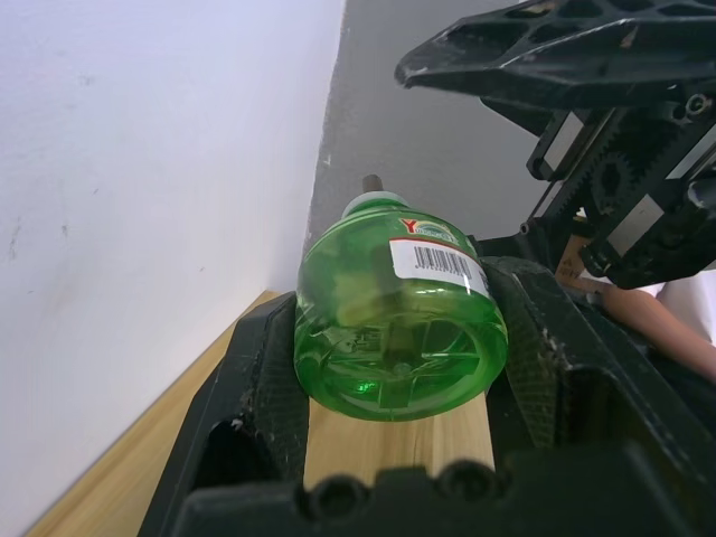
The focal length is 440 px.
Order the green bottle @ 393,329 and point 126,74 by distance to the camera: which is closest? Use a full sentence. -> Checking the green bottle @ 393,329 against point 126,74, the one with less depth is the green bottle @ 393,329.
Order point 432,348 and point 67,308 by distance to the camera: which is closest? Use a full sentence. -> Checking point 432,348 against point 67,308, the one with less depth is point 432,348.
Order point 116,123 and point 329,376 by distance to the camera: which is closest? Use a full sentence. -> Checking point 116,123 against point 329,376, the one with less depth is point 329,376.
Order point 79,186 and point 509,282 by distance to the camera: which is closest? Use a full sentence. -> Checking point 79,186 against point 509,282, the one with less depth is point 509,282.
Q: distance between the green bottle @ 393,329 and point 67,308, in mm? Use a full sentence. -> The 3D distance between the green bottle @ 393,329 and point 67,308 comes to 226 mm.
